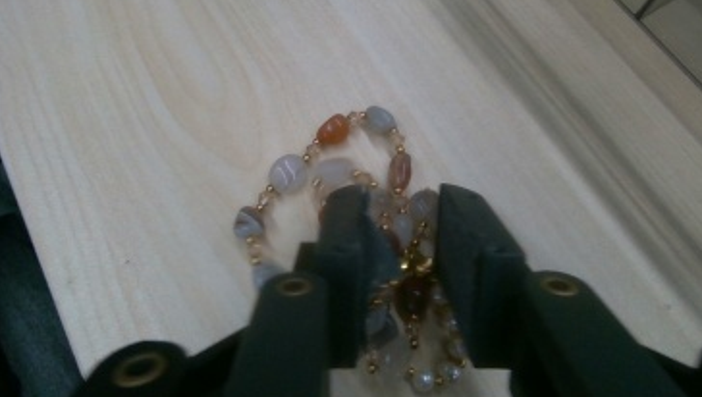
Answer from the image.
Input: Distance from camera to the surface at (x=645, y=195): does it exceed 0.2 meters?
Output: no
